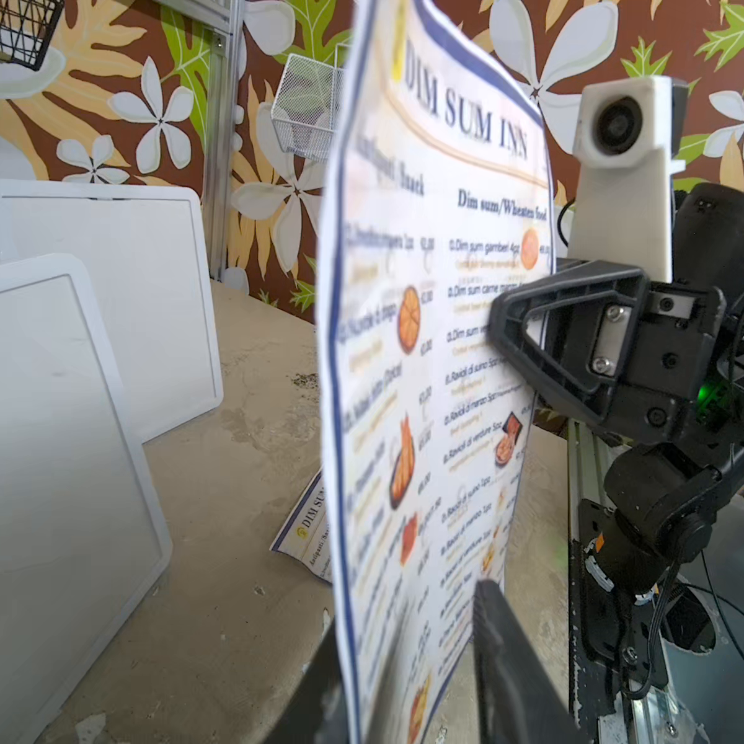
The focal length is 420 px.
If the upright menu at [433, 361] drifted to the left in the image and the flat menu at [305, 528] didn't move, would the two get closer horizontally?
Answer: yes
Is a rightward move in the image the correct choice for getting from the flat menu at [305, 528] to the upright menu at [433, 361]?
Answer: yes
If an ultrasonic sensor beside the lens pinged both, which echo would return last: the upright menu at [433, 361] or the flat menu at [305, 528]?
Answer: the flat menu
